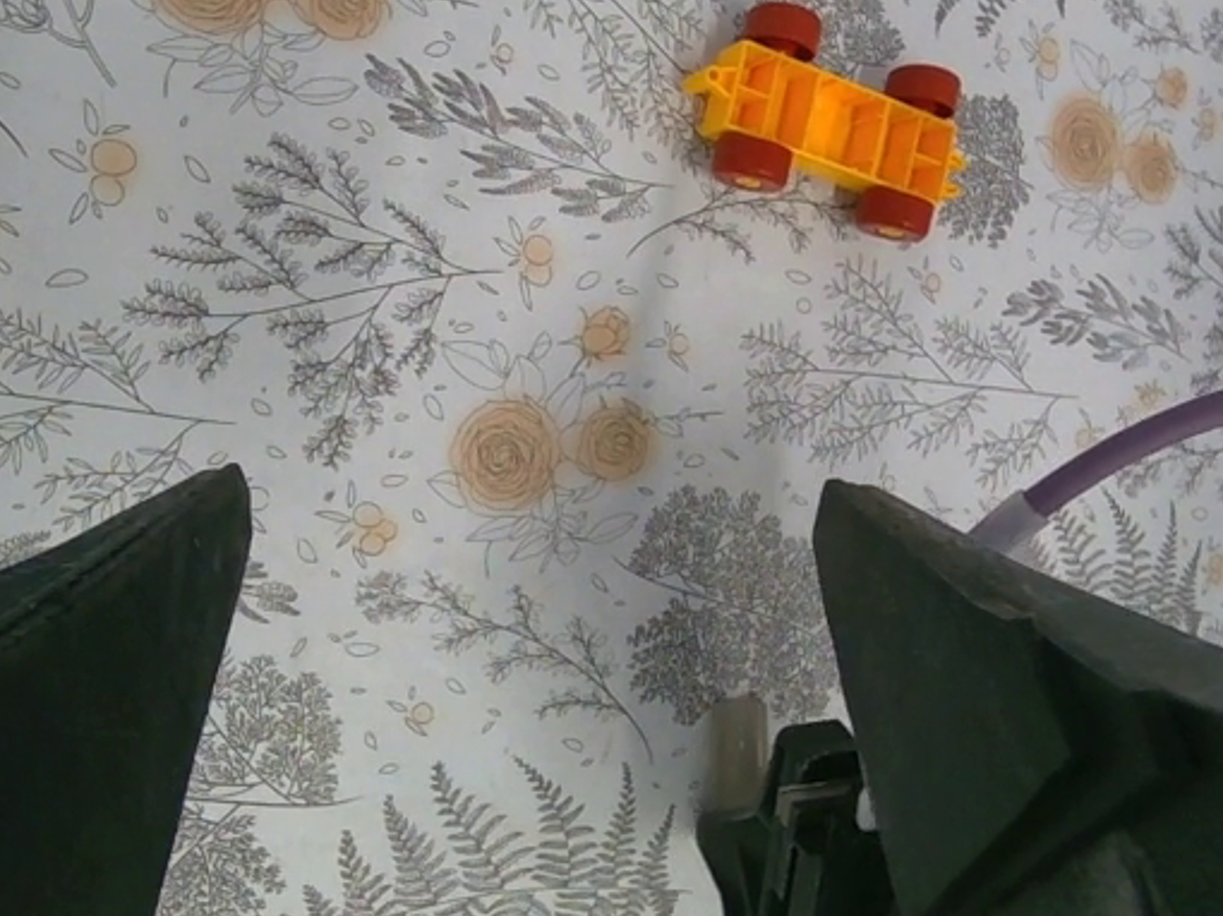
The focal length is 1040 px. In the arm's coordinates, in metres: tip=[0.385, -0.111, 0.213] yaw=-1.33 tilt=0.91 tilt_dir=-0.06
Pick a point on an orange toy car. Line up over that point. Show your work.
Orange toy car: pixel (790, 116)
Where the gripper would land: (316, 421)
Error right in the image: about 0.160 m
Error up in the image: about 0.106 m
Image right, in the arm's axes = (cos(yaw), sin(yaw)) = (cos(-1.33), sin(-1.33)) = (0.238, -0.971)
Image up, in the arm's axes = (-sin(yaw), cos(yaw)) = (0.971, 0.238)
Move = error right * image right + error up * image up = 0.160 * (0.238, -0.971) + 0.106 * (0.971, 0.238) = (0.141, -0.130) m
New position = tip + move = (0.385, -0.111) + (0.141, -0.130) = (0.526, -0.241) m
Distance to move = sqrt(0.141^2 + (-0.130)^2) = 0.192 m
Lined up before moving (within 0.02 m)? 0.192 >= 0.02, so no
